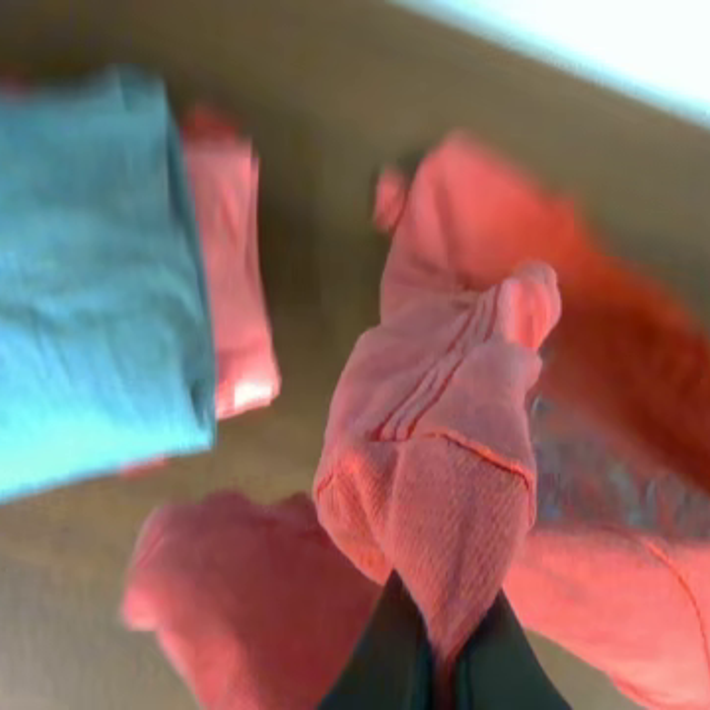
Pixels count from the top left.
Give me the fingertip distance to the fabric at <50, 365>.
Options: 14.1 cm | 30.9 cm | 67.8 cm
30.9 cm

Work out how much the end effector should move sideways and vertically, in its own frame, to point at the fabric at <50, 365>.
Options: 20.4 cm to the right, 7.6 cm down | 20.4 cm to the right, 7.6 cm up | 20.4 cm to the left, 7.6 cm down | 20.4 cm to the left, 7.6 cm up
20.4 cm to the left, 7.6 cm down

